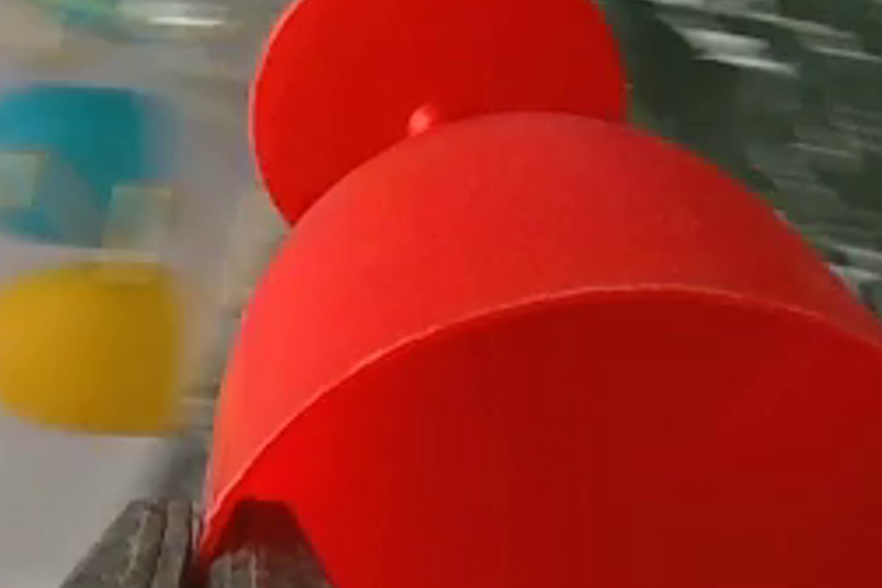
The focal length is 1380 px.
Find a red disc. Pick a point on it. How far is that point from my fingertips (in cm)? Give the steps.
Where the fingertips would meet: at (197, 529), depth: about 14.9 cm
Red disc: at (446, 26), depth: about 26.4 cm
Ahead = object depth - fingertip depth = 26.4 - 14.9 = 11.5 cm
Right of the fingertips: about 4.1 cm
Down from the fingertips: about -8.3 cm
Straight-line distance = sqrt(ahead^2 + right^2 + down^2) = sqrt(11.5^2 + 4.1^2 + (-8.3)^2) = 14.8 cm
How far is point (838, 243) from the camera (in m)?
0.479
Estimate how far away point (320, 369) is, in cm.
13.4
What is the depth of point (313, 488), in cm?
15.8
